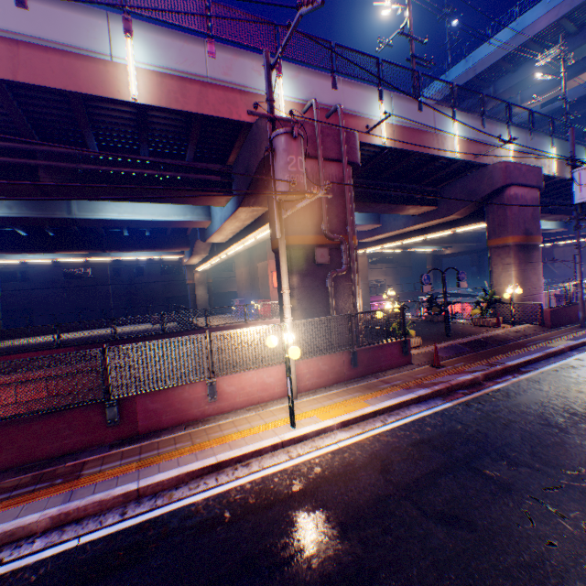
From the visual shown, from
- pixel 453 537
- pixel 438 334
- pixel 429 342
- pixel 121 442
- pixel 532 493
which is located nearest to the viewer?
pixel 453 537

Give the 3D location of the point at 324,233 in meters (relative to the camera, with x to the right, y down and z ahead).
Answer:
(1.17, -2.18, 10.83)

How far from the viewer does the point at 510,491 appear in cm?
463

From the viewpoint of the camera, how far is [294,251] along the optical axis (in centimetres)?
1059

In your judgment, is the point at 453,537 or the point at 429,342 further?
the point at 429,342

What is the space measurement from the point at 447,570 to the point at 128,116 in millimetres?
13660

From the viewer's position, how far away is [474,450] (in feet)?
18.8

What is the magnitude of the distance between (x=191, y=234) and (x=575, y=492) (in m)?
28.0

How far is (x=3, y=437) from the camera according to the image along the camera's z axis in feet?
19.5

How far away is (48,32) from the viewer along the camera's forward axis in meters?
8.11

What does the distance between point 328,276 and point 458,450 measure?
6.58 meters

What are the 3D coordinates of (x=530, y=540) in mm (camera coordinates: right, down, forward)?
(3054, 3183, 3766)

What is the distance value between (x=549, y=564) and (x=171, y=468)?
5.78m

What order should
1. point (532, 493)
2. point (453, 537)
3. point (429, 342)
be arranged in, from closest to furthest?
point (453, 537) < point (532, 493) < point (429, 342)

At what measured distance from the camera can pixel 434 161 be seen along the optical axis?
1564 centimetres

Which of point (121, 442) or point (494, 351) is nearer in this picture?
point (121, 442)

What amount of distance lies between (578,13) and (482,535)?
135 feet

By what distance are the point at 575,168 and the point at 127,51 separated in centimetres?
1976

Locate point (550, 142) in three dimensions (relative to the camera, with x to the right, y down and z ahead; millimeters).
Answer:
(17346, -10137, 19719)

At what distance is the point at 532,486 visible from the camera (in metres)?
4.69

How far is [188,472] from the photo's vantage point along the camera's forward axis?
5.50 meters

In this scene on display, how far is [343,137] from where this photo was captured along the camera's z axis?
11.2 metres
